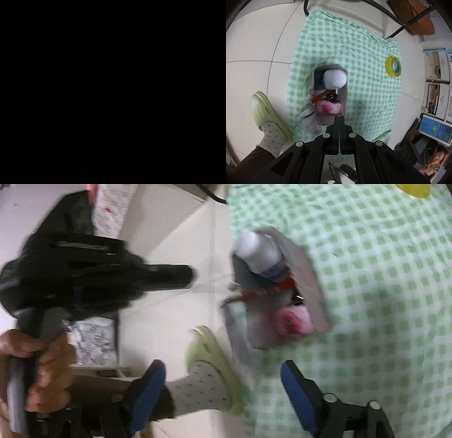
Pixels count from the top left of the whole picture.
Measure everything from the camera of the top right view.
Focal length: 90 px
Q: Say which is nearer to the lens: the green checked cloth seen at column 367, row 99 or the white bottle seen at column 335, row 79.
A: The white bottle
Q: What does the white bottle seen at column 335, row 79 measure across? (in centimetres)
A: 6.2 cm
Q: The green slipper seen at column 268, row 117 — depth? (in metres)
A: 0.238 m
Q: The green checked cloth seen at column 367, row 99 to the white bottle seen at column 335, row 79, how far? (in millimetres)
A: 262 mm
